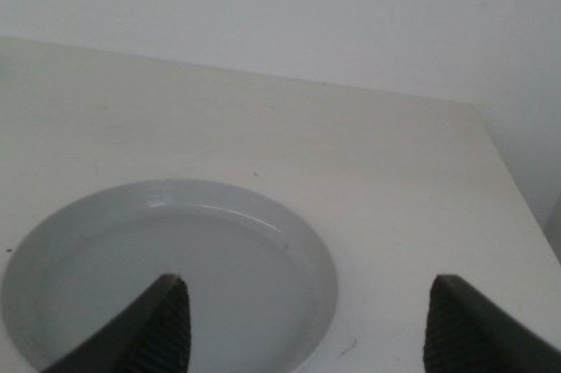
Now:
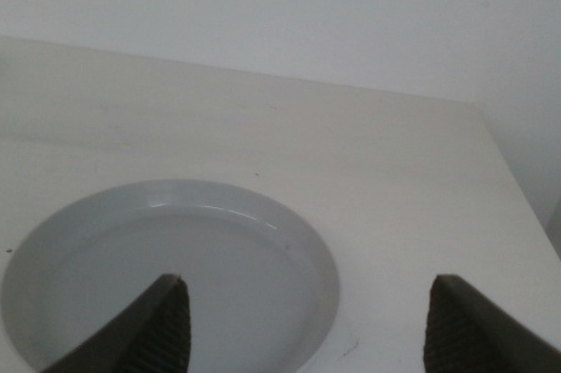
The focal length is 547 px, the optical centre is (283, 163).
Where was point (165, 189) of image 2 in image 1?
[164, 189]
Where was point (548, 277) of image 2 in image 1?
[546, 277]
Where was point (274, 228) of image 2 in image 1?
[273, 228]
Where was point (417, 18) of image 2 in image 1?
[416, 19]
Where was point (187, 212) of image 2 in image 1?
[186, 212]
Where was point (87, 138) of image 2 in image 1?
[87, 138]
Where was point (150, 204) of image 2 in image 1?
[150, 204]
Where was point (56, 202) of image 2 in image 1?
[56, 202]
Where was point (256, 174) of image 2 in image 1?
[255, 175]
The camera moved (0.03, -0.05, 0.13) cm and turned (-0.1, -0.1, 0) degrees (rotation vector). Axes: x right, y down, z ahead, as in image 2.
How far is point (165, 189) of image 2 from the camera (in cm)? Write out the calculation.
Same point in image 1: (164, 189)
Lens distortion: small
Without the rotation = (164, 189) rotated by (0.1, 0.1, 0) degrees = (165, 188)
Shift in y = 188 - 189 = -1 px, too small to triangulate
Estimated depth ≈ 38.6 cm
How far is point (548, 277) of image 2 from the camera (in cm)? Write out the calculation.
Same point in image 1: (546, 277)
Lens distortion: small
Without the rotation = (546, 277) rotated by (0.1, 0.1, 0) degrees = (547, 276)
Shift in x = 547 - 548 = -1 px, too small to triangulate
Estimated depth ≈ 39.0 cm
